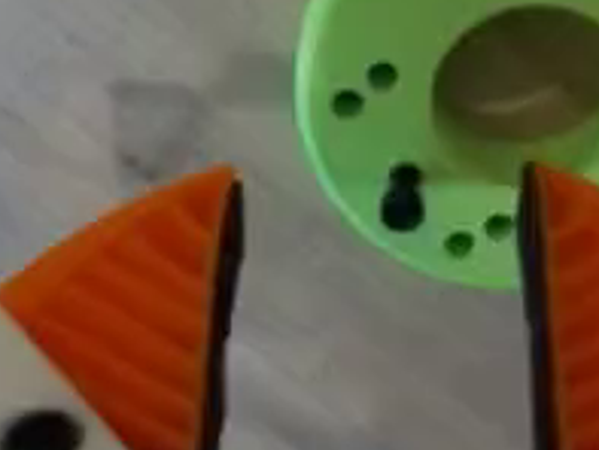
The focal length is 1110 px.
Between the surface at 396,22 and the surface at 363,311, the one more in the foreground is the surface at 396,22.
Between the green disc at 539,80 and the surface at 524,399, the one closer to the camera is the green disc at 539,80.
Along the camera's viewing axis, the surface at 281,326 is 26.0 centimetres out.
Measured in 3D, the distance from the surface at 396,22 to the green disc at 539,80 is 4.1 centimetres.
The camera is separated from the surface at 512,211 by 21.7 centimetres.
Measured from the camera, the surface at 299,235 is 24.6 centimetres away.
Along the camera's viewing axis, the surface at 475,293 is 25.2 centimetres out.
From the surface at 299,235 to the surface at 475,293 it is 4.3 centimetres.
